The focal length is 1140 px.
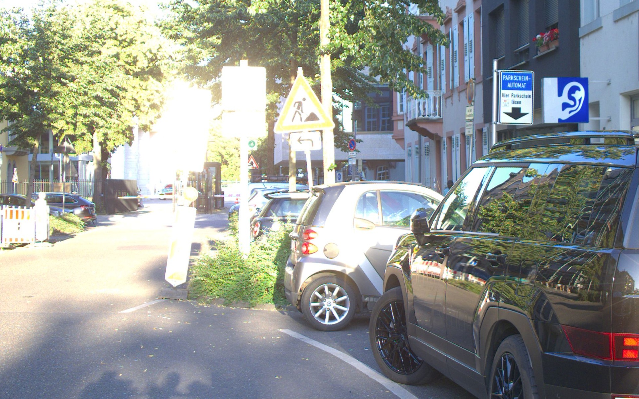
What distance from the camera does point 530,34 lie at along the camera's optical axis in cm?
2715

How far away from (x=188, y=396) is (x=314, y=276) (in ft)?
12.2

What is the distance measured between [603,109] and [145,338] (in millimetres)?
13200

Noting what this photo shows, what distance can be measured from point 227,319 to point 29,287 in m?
5.56

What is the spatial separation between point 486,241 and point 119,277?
1378cm

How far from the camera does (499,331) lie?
239 inches

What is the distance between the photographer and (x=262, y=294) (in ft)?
47.9

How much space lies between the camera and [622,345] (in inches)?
187

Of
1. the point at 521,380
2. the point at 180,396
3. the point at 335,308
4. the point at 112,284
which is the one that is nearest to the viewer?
the point at 521,380

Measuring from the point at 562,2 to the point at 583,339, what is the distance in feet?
65.8

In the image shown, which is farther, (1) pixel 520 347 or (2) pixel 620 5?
(2) pixel 620 5

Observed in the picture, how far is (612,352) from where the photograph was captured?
485cm

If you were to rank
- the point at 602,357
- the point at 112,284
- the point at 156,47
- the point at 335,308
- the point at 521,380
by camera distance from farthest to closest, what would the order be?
the point at 156,47
the point at 112,284
the point at 335,308
the point at 521,380
the point at 602,357

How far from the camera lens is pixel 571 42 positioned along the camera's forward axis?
22751 mm

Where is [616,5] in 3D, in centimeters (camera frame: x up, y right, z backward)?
(338, 536, -2042)

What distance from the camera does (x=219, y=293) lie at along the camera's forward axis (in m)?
15.3

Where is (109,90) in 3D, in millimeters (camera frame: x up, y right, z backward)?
(3805, -7562, -41443)

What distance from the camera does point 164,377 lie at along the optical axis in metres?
8.82

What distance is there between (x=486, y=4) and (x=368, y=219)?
21765 mm

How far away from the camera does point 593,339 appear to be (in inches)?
194

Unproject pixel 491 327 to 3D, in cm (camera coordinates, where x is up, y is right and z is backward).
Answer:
(-70, 93, -610)

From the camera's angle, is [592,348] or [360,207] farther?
[360,207]

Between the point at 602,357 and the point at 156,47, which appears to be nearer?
the point at 602,357
